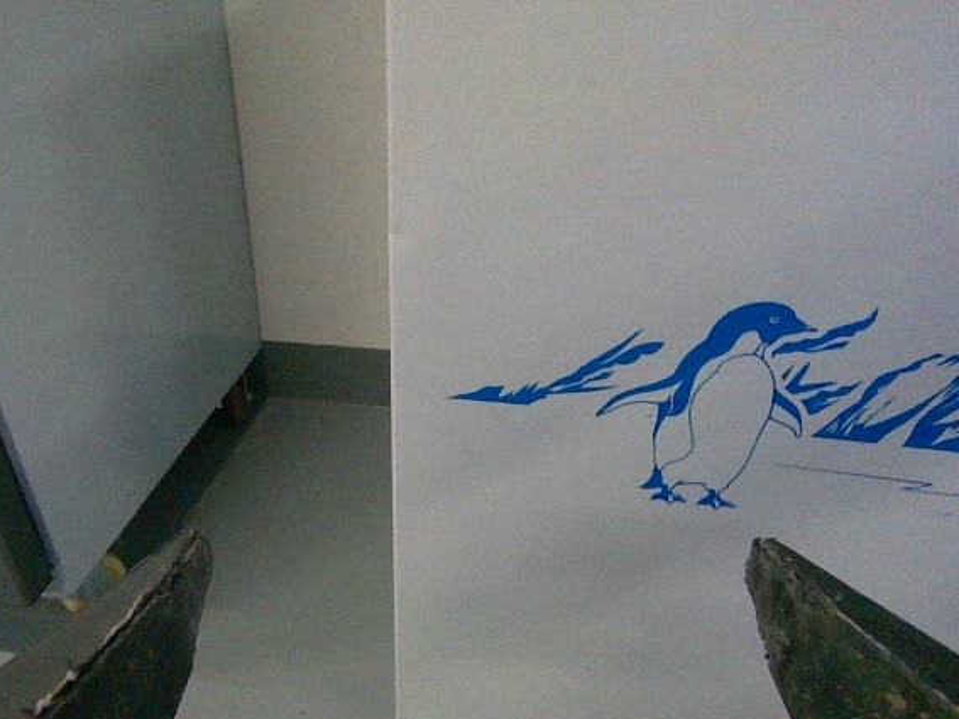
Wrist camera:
1. Determine how far the end effector tips are from the fridge located at (675, 215). No need to be exact. Use a full sentence.
The separation between the fingertips and the fridge located at (675, 215) measures 27 cm.
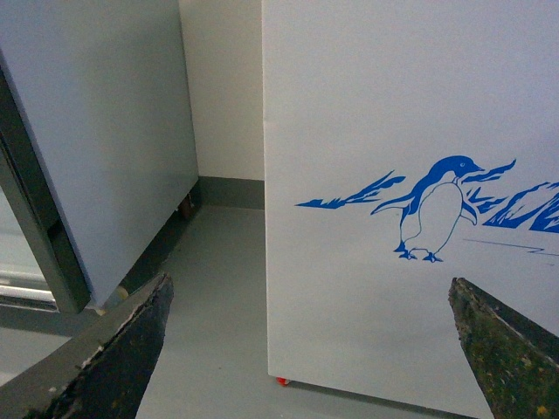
2. Determine how far the end effector tips are from the fridge located at (412, 111). No need to be exact. Use a full sentence.
The separation between the fingertips and the fridge located at (412, 111) measures 27 cm.
